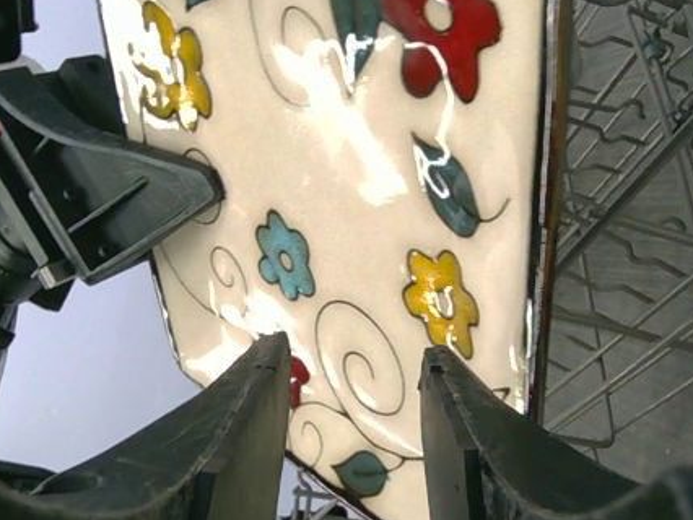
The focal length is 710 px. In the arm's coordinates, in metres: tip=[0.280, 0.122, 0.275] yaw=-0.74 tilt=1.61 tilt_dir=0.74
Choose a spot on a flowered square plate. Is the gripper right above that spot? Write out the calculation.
Flowered square plate: at (335, 18)
Where the gripper would land: right of the picture
Gap right in the picture ≈ 0.028 m (as if seen from straight overhead; perspective puts the point's pixel left of the landing spot)
Gap up in the picture ≈ 0.085 m
Picture right, in the arm's axes = (cos(yaw), sin(yaw)) = (cos(-0.74), sin(-0.74)) = (0.738, -0.674)
Picture up, in the arm's axes = (-sin(yaw), cos(yaw)) = (0.674, 0.738)
Move = gap right × picture right + gap up × picture up = 0.028 × (0.738, -0.674) + 0.085 × (0.674, 0.738) = (0.078, 0.044) m
Target = tip + move = (0.280, 0.122) + (0.078, 0.044) = (0.358, 0.166) m
Distance to move = √(0.078² + 0.044²) = 0.090 m
Lined up (within 0.02 m)? 0.090 ≥ 0.02, so no
